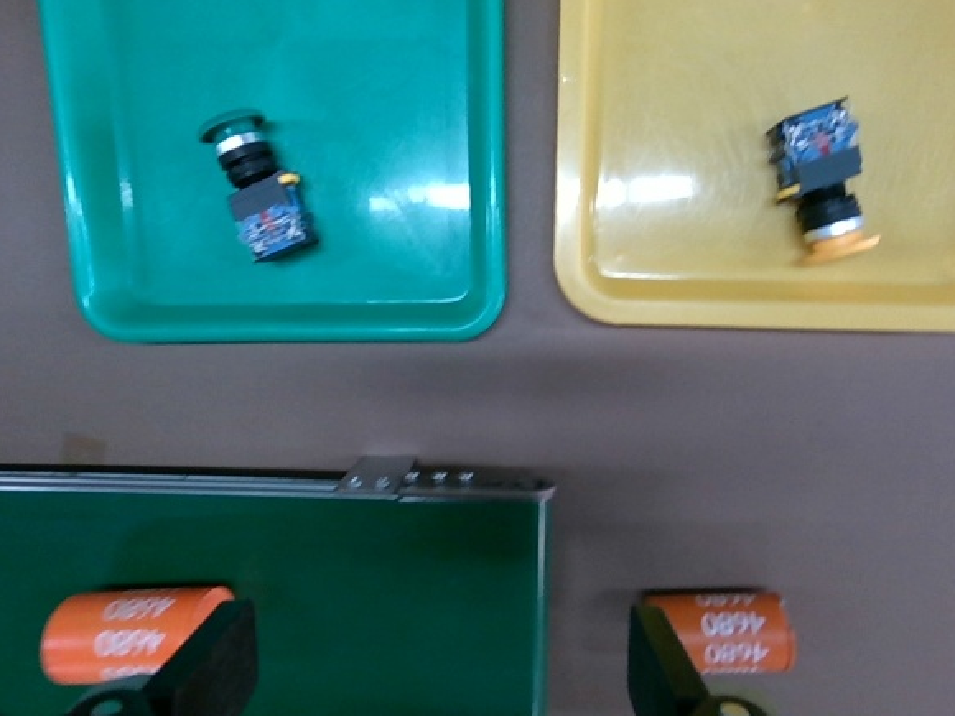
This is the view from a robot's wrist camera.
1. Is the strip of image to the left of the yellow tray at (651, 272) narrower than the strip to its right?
no
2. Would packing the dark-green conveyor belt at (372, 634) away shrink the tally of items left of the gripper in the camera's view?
yes
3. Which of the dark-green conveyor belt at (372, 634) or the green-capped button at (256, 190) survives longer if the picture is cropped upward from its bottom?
the green-capped button
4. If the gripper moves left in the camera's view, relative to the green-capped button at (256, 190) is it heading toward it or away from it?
toward it
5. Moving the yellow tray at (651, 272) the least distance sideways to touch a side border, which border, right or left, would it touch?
right
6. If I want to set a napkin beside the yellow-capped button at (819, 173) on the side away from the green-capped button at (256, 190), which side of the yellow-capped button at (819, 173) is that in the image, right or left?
right
